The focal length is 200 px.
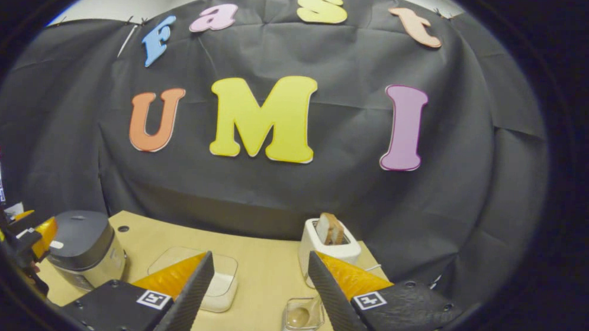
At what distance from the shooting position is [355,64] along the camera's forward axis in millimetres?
561

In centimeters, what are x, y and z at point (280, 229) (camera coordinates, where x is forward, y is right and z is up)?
(67.8, -4.4, -26.4)

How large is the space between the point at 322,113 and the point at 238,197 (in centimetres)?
42.2

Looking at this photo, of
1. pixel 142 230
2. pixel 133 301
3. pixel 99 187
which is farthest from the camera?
pixel 99 187

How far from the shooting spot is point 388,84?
1.797 feet

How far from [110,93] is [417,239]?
167.8cm

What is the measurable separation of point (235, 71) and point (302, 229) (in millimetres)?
685

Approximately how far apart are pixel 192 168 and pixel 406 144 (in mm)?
749

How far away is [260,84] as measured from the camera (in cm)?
58.7

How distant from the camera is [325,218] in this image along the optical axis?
528 millimetres

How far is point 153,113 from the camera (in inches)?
25.55

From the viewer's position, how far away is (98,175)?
714 millimetres

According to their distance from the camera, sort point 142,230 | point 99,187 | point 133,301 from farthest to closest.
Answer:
point 99,187 > point 142,230 > point 133,301

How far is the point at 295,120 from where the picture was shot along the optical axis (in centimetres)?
58.8

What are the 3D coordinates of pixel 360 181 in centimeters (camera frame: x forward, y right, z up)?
(59.3, 21.0, -5.0)

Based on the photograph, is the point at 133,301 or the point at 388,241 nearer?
the point at 133,301

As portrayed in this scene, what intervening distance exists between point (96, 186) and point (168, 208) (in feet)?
2.099

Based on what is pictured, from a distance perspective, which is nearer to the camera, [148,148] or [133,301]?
[133,301]

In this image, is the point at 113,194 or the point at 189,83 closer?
the point at 189,83

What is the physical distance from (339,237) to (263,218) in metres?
0.304

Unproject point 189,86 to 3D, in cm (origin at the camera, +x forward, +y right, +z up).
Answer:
(62.5, -38.5, 36.6)

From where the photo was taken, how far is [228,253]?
575mm

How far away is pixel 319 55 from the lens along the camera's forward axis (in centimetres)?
57.2
